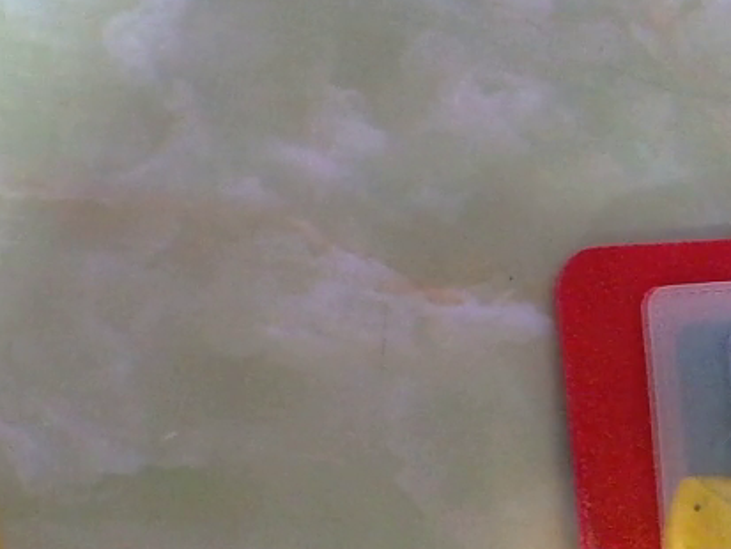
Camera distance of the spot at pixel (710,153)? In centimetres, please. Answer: The z-distance from the camera to the spot at pixel (710,153) is 10.9 cm.
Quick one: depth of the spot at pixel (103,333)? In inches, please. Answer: From the viewpoint of this photo, the spot at pixel (103,333) is 3.6 in away.
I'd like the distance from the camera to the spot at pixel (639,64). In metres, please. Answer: Seen from the camera, the spot at pixel (639,64) lies at a depth of 0.107 m.
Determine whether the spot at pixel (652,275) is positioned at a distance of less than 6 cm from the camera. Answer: no
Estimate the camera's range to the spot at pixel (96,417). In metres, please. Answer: The estimated depth of the spot at pixel (96,417) from the camera is 0.092 m.
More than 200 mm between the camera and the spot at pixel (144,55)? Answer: no
